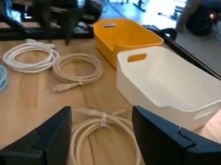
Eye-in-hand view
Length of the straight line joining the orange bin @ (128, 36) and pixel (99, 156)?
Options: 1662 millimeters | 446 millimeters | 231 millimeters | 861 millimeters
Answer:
446 millimeters
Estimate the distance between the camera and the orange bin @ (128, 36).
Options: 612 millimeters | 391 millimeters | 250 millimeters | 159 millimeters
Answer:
612 millimeters
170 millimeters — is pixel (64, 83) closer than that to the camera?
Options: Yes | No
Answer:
No
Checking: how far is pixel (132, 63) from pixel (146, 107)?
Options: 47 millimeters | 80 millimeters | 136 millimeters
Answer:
136 millimeters
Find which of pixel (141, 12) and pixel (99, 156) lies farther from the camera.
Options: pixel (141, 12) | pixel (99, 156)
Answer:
pixel (141, 12)
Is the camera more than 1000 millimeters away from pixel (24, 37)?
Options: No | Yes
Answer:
No
